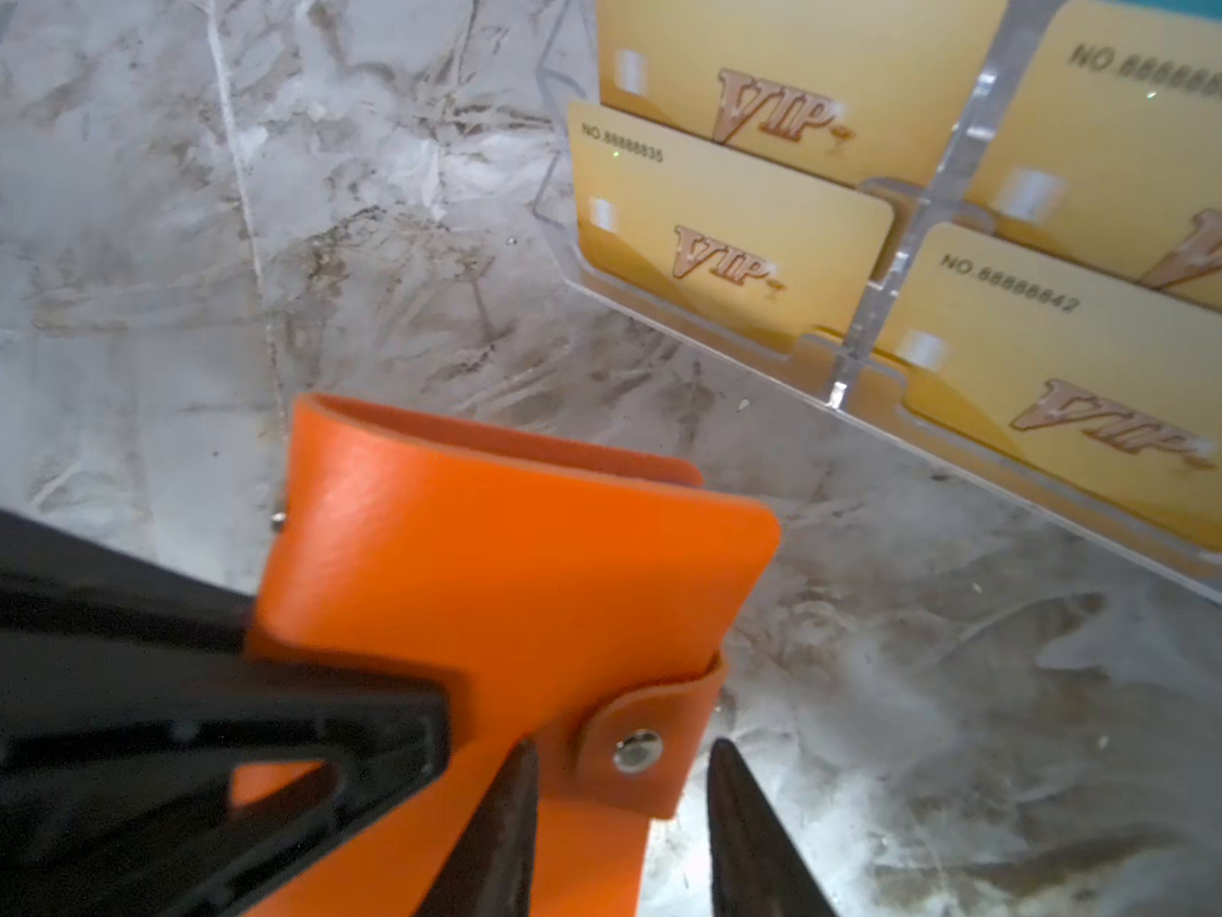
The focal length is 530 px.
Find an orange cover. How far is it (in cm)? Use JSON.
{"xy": [531, 569], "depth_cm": 7.5}
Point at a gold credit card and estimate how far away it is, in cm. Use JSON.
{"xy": [831, 87], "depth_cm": 10.9}
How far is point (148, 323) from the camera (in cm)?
25.0
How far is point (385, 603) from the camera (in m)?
0.07
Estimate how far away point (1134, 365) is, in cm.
10.1
